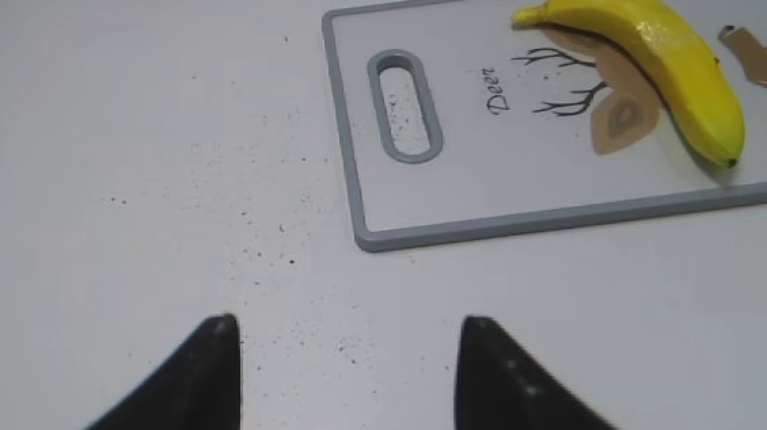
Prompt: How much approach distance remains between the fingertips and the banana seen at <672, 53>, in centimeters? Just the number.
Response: 33.9

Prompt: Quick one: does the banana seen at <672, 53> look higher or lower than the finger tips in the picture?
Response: higher

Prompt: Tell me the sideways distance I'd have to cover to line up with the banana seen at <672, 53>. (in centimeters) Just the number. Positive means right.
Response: 21.3

